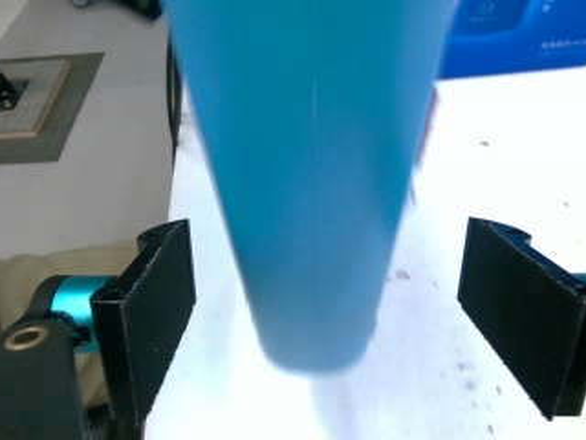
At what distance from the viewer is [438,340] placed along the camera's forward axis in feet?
0.789

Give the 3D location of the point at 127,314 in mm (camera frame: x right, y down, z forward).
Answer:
(-28, 16, 66)

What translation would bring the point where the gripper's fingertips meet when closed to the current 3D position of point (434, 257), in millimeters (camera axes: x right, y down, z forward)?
(90, 19, 161)

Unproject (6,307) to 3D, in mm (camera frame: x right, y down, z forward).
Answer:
(-276, 84, 375)

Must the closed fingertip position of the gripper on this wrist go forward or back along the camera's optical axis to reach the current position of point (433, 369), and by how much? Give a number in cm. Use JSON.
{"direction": "forward", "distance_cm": 11.8}

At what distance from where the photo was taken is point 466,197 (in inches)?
11.92

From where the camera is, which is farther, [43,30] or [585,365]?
[43,30]

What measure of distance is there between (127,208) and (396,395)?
1.133m

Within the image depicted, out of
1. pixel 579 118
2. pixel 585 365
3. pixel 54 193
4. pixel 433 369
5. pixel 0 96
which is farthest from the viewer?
pixel 0 96

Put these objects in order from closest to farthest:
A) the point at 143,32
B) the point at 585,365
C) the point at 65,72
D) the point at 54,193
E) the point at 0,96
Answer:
the point at 585,365 → the point at 54,193 → the point at 0,96 → the point at 65,72 → the point at 143,32

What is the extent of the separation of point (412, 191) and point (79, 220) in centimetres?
113.7

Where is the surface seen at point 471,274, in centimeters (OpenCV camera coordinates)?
(4.3, 1.3, 9.7)

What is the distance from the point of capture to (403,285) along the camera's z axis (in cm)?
26.2

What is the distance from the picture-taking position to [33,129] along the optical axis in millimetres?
1405

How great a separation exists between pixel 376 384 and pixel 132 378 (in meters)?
0.188

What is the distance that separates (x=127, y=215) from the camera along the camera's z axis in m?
1.179

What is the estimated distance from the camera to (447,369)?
230 millimetres

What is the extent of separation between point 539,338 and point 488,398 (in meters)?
0.176

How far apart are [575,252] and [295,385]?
0.208m

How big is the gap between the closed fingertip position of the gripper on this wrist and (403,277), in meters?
0.170

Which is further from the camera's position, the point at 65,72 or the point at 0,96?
the point at 65,72

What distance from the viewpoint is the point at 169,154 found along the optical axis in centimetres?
132.4

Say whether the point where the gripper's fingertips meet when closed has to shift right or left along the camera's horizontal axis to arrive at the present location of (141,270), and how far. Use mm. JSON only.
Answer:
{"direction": "left", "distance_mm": 35}

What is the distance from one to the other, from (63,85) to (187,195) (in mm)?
1612

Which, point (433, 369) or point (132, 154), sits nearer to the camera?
point (433, 369)

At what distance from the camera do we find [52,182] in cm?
127.3

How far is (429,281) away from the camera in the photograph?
0.263 metres
